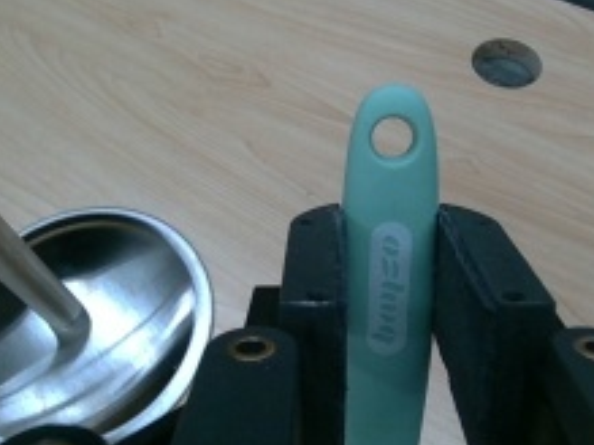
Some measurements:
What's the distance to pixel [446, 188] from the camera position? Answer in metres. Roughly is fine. 0.36 meters.
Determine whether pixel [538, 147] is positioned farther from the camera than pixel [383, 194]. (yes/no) Yes.
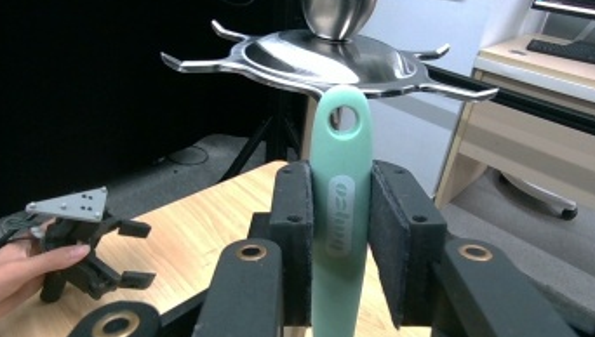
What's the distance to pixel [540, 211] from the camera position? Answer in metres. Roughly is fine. 1.80 meters.
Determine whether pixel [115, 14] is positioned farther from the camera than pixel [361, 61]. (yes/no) Yes.
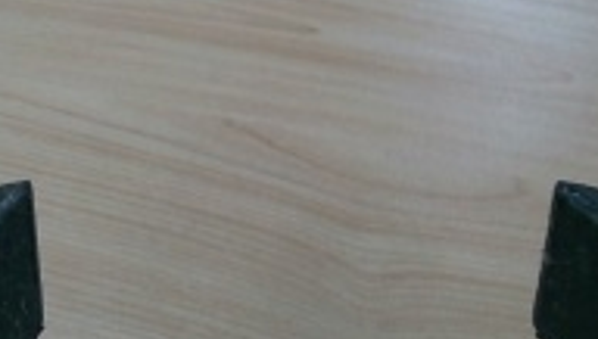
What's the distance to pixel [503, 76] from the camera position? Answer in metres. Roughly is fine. 0.26 meters.
